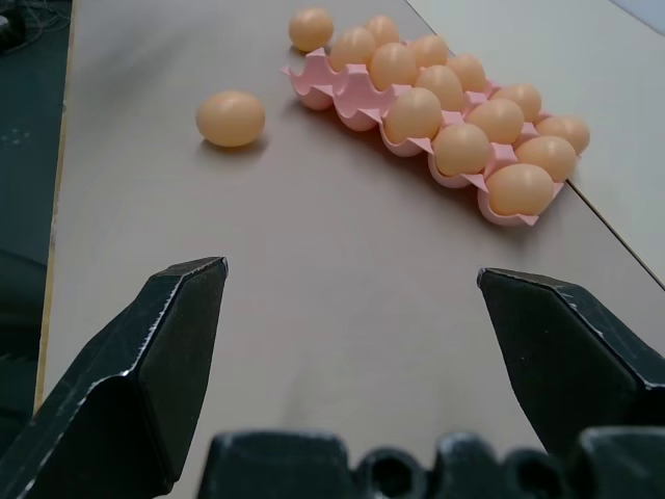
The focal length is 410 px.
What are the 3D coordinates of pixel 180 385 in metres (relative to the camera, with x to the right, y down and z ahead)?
(-0.025, 0.023, 0.069)

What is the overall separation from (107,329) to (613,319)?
8.1 centimetres

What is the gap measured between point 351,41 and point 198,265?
0.967 ft

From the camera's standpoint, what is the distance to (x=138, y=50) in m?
0.38

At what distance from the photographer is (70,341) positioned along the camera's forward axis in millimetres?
205

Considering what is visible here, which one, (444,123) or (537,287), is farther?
(444,123)

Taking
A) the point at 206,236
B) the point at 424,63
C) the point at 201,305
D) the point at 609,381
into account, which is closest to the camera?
the point at 609,381

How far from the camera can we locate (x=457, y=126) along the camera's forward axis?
0.27 m

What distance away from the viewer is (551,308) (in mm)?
73

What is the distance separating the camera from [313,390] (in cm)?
19.8

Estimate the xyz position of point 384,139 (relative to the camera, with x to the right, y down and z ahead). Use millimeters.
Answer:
(42, -80, 300)

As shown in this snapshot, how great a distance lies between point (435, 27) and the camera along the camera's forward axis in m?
0.47

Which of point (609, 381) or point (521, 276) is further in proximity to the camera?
point (521, 276)

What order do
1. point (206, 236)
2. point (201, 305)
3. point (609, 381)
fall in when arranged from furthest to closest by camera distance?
1. point (206, 236)
2. point (201, 305)
3. point (609, 381)

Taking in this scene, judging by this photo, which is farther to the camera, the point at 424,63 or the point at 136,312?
the point at 424,63

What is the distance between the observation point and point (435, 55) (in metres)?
0.34

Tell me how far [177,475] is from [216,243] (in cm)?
19.3

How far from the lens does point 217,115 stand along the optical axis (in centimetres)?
27.8

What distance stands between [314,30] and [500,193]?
0.772ft

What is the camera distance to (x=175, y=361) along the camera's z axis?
2.63 inches

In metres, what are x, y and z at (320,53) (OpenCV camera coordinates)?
(-0.005, -0.158, 0.330)

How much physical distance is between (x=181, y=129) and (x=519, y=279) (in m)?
0.29

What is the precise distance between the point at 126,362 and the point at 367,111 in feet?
0.90
